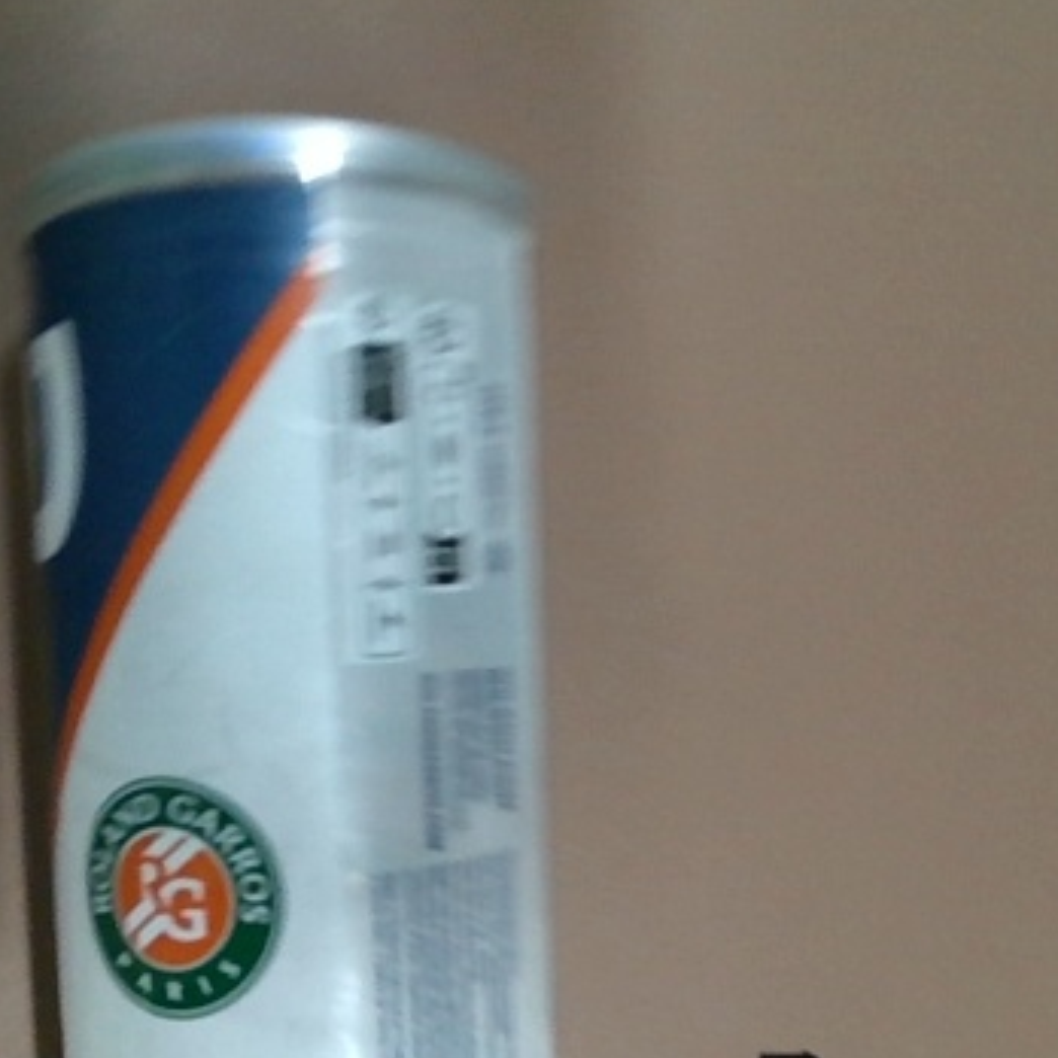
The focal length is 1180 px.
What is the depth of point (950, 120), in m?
0.26
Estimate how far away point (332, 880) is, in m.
0.15
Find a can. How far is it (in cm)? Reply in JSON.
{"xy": [284, 430], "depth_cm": 14.7}
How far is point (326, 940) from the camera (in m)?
0.15
